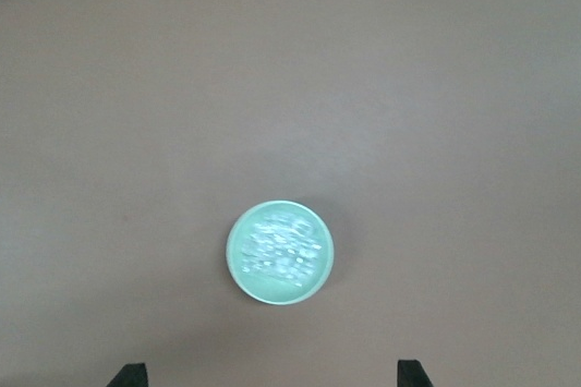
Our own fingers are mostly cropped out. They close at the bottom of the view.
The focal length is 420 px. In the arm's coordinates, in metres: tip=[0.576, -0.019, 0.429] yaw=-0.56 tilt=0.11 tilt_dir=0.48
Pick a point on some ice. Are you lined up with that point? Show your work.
Ice: at (279, 249)
Going straight down, the gripper lands at: (273, 253)
Gap right in the picture ~ 0.008 m
Gap up in the picture ~ 0.006 m
Picture right, in the arm's axes = (cos(yaw), sin(yaw)) = (cos(-0.56), sin(-0.56)) = (0.847, -0.531)
Picture up, in the arm's axes = (-sin(yaw), cos(yaw)) = (0.531, 0.847)
Move = gap right * picture right + gap up * picture up = 0.008 * (0.847, -0.531) + 0.006 * (0.531, 0.847) = (0.010, 0.001) m
New position = tip + move = (0.576, -0.019) + (0.010, 0.001) = (0.586, -0.018) m
Length of the move = sqrt(0.010**2 + 0.001**2) = 0.010 m
Lined up (within 0.02 m)? 0.010 < 0.02, so yes
